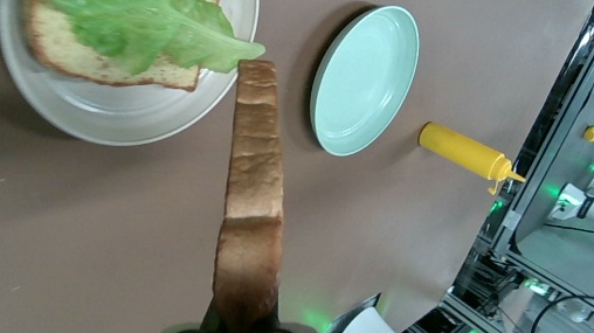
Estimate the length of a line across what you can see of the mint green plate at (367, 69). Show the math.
Actual size ≈ 19.7 cm
Opposite edges: (327, 150), (399, 7)
Apparent size = √((399 - 327)² + (150 - 7)²) = 160 px
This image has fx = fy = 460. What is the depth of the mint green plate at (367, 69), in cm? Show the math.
Distance from the camera = focal length · actual size / apparent size = 460 · 19.7 / 160 = 56.6 cm
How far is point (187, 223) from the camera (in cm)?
49.4
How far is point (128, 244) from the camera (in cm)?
44.7
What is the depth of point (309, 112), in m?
0.537
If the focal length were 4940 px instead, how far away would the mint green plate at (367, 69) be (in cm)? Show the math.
Distance from the camera = focal length · actual size / apparent size = 4940 · 19.7 / 160 = 608.2 cm
